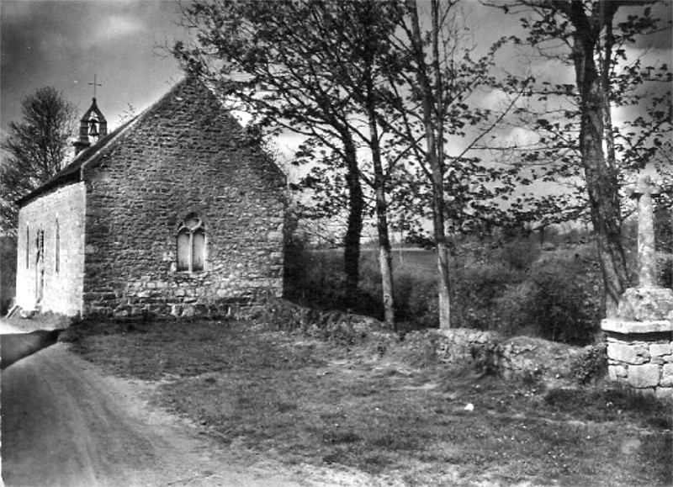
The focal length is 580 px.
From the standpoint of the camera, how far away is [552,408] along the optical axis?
7859mm

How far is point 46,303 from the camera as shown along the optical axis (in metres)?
19.7

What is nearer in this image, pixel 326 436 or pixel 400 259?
pixel 326 436

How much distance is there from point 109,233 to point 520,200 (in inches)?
458

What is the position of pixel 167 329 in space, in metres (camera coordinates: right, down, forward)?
(-4.80, 2.44, 16.42)

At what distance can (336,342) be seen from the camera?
13789 mm

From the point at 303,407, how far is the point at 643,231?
5.74m

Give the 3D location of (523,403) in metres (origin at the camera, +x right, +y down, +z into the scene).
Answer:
(2.65, 2.26, 8.17)

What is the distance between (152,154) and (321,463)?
44.9 feet

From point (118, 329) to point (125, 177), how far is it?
456 centimetres

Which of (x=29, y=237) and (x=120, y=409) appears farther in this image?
(x=29, y=237)

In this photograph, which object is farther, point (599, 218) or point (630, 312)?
point (599, 218)

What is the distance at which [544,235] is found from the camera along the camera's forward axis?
1625 cm

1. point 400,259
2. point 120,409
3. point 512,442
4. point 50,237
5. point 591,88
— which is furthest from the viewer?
point 400,259

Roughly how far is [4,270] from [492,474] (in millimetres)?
19748

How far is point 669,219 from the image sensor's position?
12.3 m

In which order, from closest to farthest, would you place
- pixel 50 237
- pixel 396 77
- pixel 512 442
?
1. pixel 512 442
2. pixel 396 77
3. pixel 50 237

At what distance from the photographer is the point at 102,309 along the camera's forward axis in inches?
665

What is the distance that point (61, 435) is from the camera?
6.00m

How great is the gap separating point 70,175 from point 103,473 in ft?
45.8

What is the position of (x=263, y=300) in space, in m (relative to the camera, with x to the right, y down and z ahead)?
(-2.39, 1.88, 18.94)

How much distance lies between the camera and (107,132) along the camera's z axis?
29.3 metres

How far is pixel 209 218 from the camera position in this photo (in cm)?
1845
